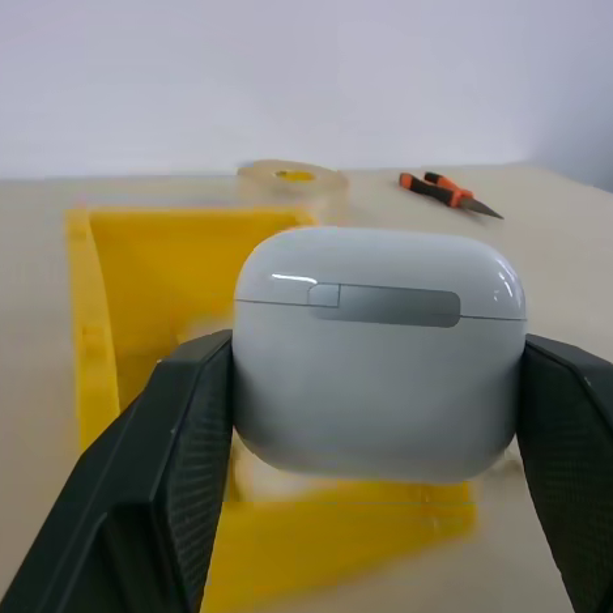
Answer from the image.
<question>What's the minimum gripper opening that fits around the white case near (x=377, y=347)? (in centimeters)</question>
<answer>4.9 centimeters</answer>
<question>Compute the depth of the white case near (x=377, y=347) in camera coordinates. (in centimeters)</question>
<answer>8.6 centimeters</answer>
